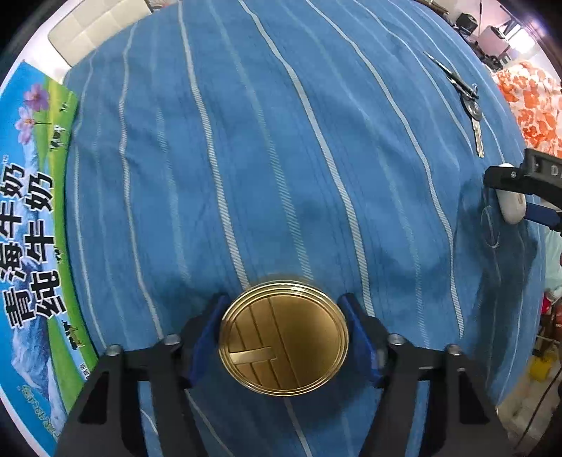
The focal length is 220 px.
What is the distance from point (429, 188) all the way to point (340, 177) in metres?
0.063

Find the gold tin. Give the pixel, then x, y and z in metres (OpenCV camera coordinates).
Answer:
(283,334), at (0.001, 0.045, 0.096)

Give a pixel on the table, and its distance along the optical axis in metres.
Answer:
(281, 141), 0.114 metres

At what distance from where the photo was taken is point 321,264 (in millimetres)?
112

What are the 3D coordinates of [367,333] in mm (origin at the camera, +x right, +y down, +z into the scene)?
(36, 40, 81)

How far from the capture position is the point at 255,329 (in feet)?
0.318

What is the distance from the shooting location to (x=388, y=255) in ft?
0.368

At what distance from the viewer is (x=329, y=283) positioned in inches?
4.41

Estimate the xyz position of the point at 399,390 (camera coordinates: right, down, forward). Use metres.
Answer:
(0.036, 0.046, 0.047)

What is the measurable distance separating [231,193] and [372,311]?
0.340ft

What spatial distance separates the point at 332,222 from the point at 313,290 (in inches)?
1.50

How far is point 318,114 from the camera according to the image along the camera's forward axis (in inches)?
4.52

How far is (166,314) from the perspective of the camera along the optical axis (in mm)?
112

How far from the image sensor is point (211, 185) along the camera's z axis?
0.114m

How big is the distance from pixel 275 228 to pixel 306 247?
1.9 cm

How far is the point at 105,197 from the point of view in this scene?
0.114 meters
